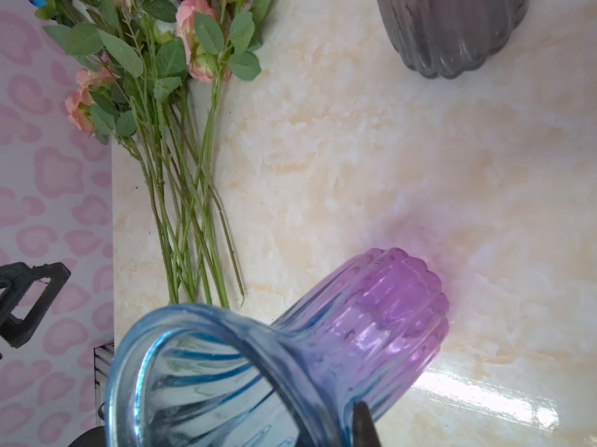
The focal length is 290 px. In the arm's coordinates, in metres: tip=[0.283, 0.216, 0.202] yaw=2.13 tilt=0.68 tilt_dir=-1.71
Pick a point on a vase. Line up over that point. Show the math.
Vase: at (445, 36)
Where the gripper would land: (443, 306)
Offset right in the picture: about 0.010 m
Offset up in the picture: about 0.184 m
Picture right, in the arm's axes = (cos(yaw), sin(yaw)) = (cos(2.13), sin(2.13)) = (-0.531, 0.848)
Picture up, in the arm's axes = (-sin(yaw), cos(yaw)) = (-0.848, -0.531)
Move = offset right * picture right + offset up * picture up = 0.010 * (-0.531, 0.848) + 0.184 * (-0.848, -0.531) = (-0.161, -0.089) m
New position = tip + move = (0.283, 0.216) + (-0.161, -0.089) = (0.122, 0.127) m
Length of the move = sqrt((-0.161)^2 + (-0.089)^2) = 0.184 m
Lined up before moving (within 0.02 m)? 0.184 >= 0.02, so no
